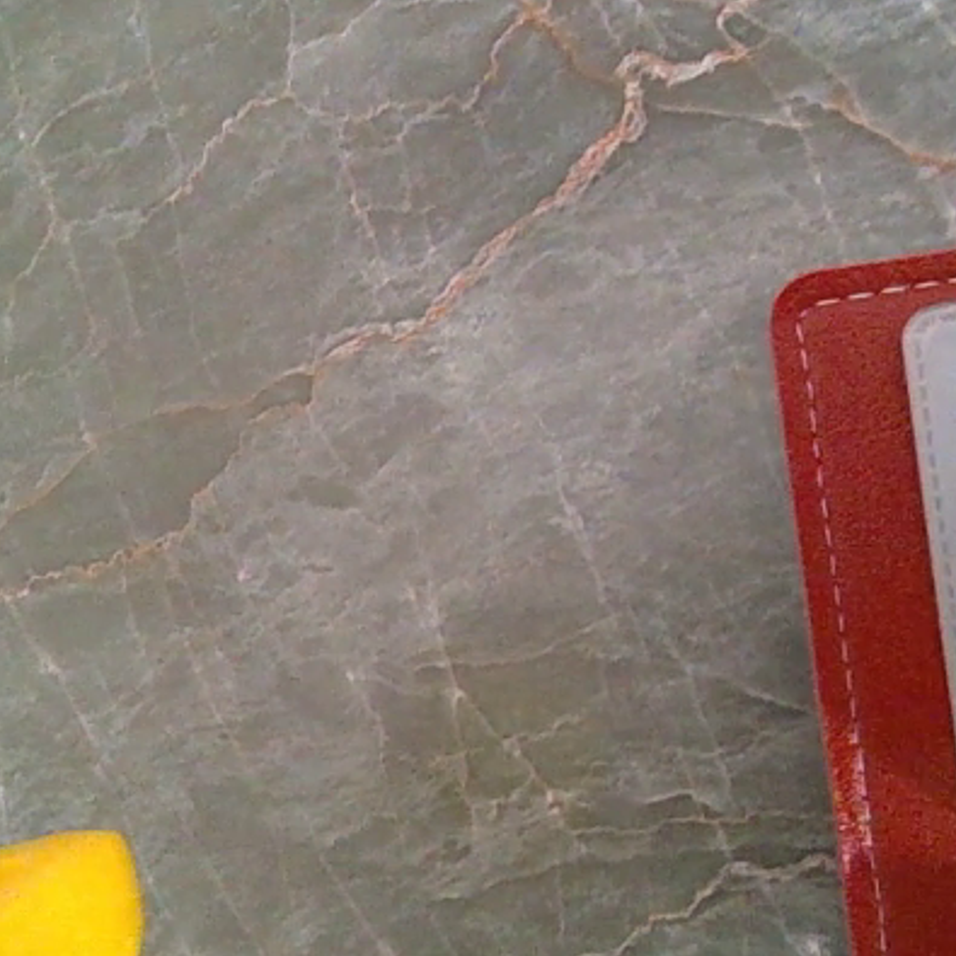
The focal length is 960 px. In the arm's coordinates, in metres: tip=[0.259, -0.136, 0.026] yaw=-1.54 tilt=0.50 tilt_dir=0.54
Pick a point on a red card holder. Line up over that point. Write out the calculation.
Red card holder: at (903, 838)
Spot straight below the gripper: (643, 797)
Offset right in the picture ~ 0.029 m
Offset up in the picture ~ -0.002 m
Picture right, in the arm's axes = (cos(yaw), sin(yaw)) = (cos(-1.54), sin(-1.54)) = (0.031, -1.000)
Picture up, in the arm's axes = (-sin(yaw), cos(yaw)) = (1.000, 0.031)
Move = offset right * picture right + offset up * picture up = 0.029 * (0.031, -1.000) + (-0.002) * (1.000, 0.031) = (-0.001, -0.029) m
Target = tip + move = (0.259, -0.136) + (-0.001, -0.029) = (0.258, -0.165) m
Distance to move = sqrt((-0.001)**2 + (-0.029)**2) = 0.029 m
Lined up to begin with (within 0.02 m)? 0.029 >= 0.02, so no
